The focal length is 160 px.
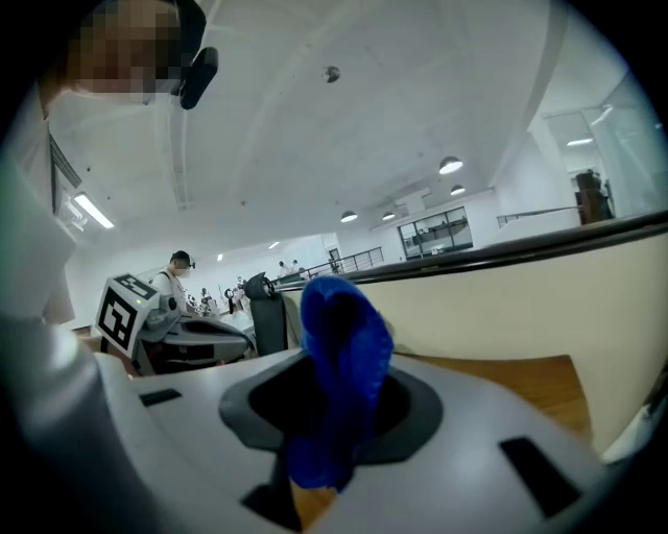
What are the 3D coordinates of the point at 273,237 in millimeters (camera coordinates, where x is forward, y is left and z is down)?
(4625, 1872, -1008)

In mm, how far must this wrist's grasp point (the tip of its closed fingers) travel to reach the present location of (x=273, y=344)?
1012

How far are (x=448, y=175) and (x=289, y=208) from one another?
193.95 inches

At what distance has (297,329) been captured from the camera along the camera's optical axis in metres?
1.00

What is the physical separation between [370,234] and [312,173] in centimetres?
392.7

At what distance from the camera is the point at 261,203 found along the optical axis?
3720mm

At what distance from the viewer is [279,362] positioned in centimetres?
7.7

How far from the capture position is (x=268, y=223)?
13.823 ft

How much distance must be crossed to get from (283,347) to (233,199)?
3906 mm

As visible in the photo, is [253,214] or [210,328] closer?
[210,328]

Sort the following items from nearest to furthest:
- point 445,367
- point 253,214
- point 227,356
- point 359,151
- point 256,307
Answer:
point 227,356 < point 445,367 < point 256,307 < point 359,151 < point 253,214

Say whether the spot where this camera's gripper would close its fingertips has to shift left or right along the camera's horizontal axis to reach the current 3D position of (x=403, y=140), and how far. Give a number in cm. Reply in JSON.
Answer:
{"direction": "right", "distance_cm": 153.5}

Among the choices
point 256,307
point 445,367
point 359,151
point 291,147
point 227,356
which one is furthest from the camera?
point 359,151

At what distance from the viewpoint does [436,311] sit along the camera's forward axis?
15.27 inches

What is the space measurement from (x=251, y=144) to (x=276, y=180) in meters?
1.18

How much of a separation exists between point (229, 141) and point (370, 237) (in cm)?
588.8

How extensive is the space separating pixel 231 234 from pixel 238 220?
0.45 meters

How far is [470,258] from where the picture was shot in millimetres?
336

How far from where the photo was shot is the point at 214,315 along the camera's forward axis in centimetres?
153.1

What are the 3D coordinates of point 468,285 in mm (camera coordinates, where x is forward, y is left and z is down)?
(321, -329, 38)

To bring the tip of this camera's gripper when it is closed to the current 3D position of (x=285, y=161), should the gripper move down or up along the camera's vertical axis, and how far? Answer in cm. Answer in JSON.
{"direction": "up", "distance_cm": 234.2}

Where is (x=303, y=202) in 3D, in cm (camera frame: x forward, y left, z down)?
(440.0, 93.2, -198.4)

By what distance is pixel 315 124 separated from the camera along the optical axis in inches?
85.20

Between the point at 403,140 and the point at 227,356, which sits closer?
the point at 227,356

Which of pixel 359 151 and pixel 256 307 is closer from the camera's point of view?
pixel 256 307

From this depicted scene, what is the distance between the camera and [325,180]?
3.86m

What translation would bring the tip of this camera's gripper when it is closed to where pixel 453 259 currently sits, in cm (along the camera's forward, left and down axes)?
(26.9, -33.5, -8.3)
